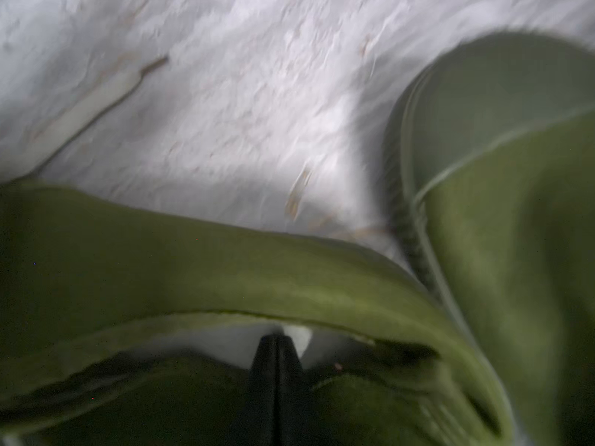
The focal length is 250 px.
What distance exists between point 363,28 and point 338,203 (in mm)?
79

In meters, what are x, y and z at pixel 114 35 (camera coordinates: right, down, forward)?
(-0.093, -0.089, 0.115)

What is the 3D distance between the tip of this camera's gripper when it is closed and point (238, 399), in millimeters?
24

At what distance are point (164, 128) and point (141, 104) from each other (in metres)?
0.017

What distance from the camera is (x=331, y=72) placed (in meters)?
0.115

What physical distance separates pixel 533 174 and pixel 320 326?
0.265 ft

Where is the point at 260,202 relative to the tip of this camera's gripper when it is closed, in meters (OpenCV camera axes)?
(-0.010, -0.055, 0.013)

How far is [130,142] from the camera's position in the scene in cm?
11.1

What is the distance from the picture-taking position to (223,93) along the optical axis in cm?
11.3

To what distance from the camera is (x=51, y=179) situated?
109mm

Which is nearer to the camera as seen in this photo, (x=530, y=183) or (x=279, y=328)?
(x=530, y=183)

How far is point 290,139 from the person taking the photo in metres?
0.112

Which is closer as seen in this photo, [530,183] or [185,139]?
[530,183]

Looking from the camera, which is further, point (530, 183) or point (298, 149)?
point (298, 149)

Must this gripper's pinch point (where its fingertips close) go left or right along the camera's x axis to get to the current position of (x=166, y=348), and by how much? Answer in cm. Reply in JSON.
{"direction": "left", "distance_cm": 4.7}

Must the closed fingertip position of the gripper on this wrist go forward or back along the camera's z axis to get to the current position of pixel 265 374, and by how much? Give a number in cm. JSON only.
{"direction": "back", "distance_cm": 2.2}

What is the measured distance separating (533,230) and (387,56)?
86 millimetres

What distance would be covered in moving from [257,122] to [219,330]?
8.7 centimetres

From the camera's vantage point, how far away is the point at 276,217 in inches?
4.33

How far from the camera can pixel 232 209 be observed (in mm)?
110

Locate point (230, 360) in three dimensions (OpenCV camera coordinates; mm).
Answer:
(-28, 53, 103)

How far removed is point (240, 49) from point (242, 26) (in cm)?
1.1

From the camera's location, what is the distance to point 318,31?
4.58 inches

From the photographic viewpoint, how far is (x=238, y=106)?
11.3 cm

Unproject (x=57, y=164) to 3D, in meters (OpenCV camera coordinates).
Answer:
(-0.116, -0.026, 0.110)
